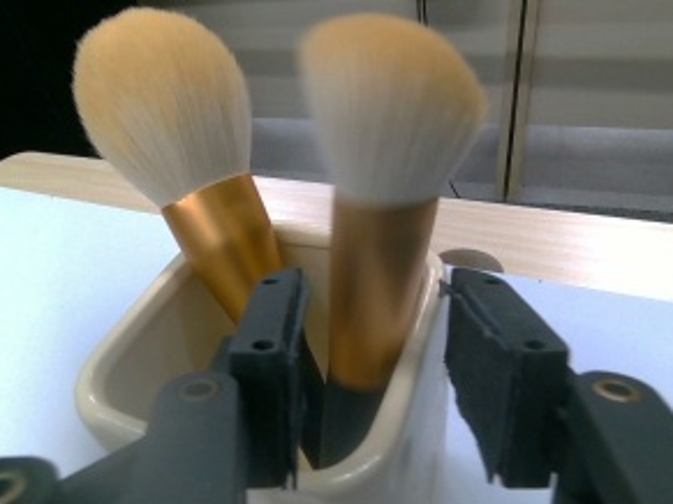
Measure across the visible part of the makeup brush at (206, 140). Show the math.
Real size ≈ 3.8 cm
Opposite edges: (144, 190), (249, 107)
Apparent size = √((249 - 144)² + (190 - 107)²) = 134 px
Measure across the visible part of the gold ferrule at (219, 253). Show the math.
Real size ≈ 2.6 cm
Opposite edges: (192, 267), (271, 228)
Apparent size = √((271 - 192)² + (267 - 228)²) = 88 px
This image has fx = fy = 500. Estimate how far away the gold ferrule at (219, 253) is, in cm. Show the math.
Distance = focal length × real size / apparent size = 500 × 2.6 / 88 = 14.8 cm
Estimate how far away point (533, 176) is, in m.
1.48
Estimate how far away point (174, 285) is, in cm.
14.9
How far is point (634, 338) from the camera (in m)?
0.24
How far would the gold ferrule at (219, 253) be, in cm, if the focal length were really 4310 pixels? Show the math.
Distance = focal length × real size / apparent size = 4310 × 2.6 / 88 = 127.3 cm
